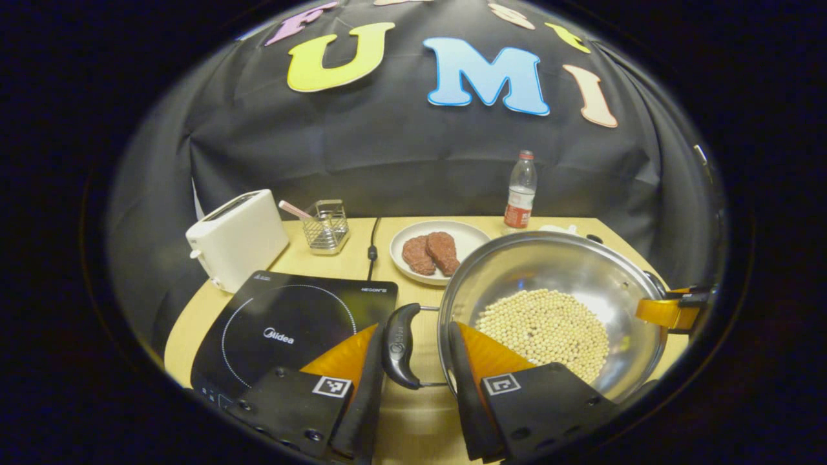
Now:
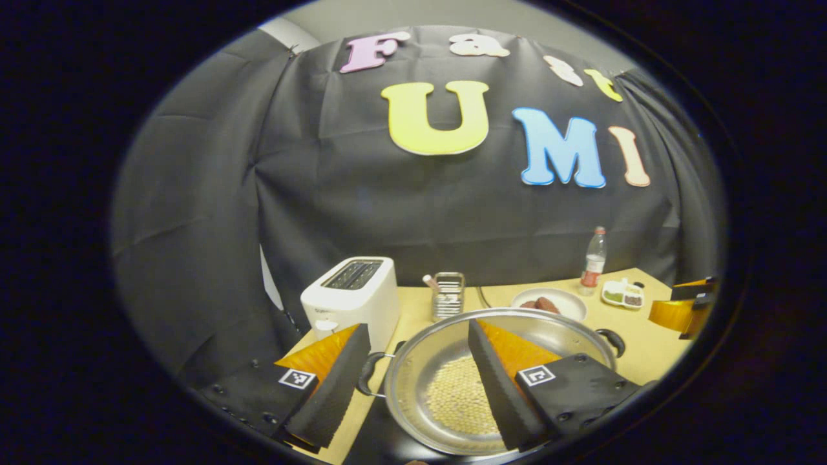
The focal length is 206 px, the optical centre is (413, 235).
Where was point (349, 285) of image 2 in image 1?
[219, 216]
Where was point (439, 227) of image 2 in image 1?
[330, 158]
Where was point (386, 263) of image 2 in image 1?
[261, 194]
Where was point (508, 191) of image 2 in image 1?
[411, 114]
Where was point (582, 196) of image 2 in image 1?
[515, 122]
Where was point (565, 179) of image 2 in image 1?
[488, 101]
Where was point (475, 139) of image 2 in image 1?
[367, 68]
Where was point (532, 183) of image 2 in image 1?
[442, 103]
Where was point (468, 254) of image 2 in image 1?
[364, 184]
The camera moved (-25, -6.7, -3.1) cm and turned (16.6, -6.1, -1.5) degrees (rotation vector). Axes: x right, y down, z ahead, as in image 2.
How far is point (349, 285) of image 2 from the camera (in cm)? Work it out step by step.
Same point in image 1: (219, 216)
Lens distortion: too large to triangulate
Estimated depth ≈ 35.2 cm
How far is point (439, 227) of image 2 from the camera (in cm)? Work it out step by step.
Same point in image 1: (330, 158)
Lens distortion: too large to triangulate
Estimated depth ≈ 61.7 cm
